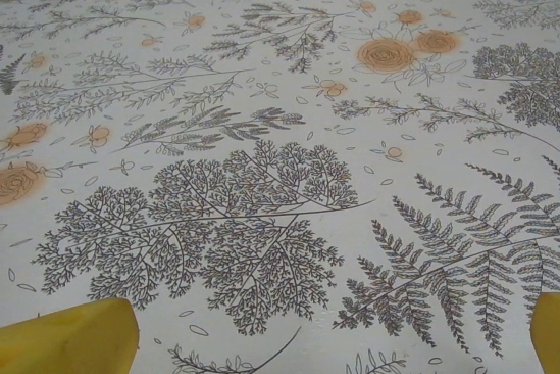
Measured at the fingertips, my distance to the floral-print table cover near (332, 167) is 12.8 centimeters.
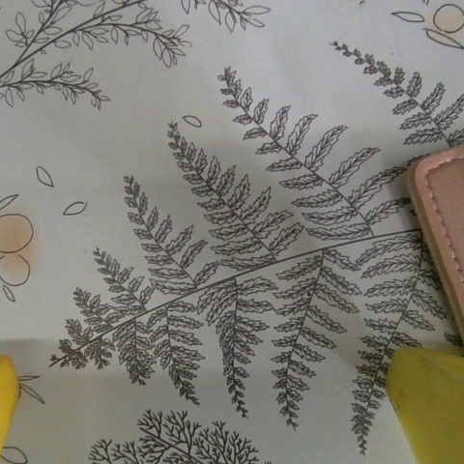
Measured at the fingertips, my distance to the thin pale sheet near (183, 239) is 3.3 centimeters.
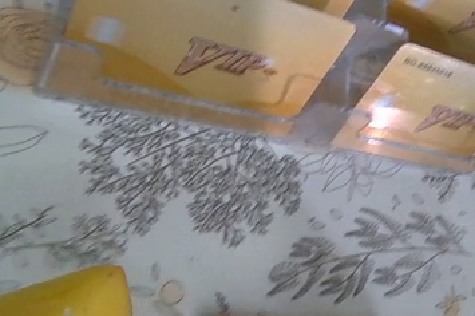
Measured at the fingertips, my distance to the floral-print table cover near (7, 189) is 10.3 centimeters.
